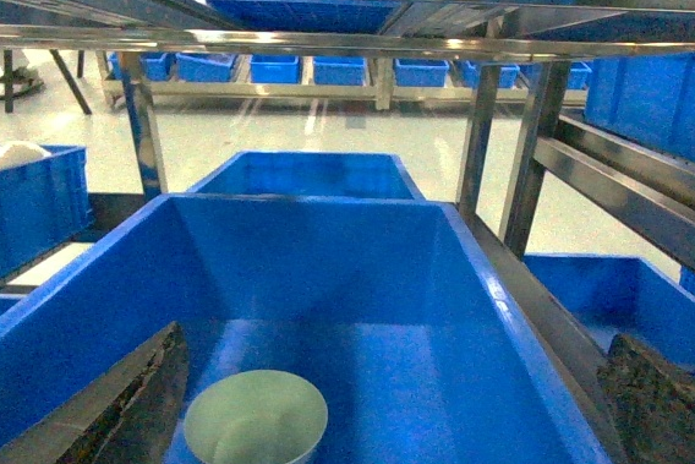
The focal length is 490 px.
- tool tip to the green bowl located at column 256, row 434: 40.4 centimeters
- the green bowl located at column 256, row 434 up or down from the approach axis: down
